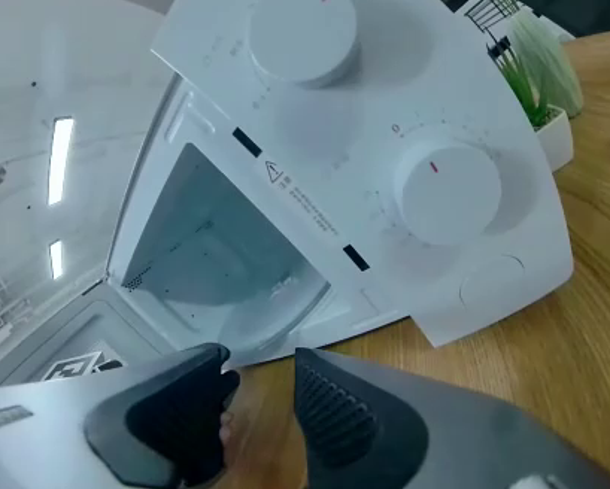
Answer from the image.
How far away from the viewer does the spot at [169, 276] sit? Around 13.6 in.
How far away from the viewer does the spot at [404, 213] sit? Around 3.1 in.
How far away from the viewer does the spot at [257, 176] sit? Around 5.4 in.
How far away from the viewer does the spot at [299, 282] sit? Around 12.0 in.
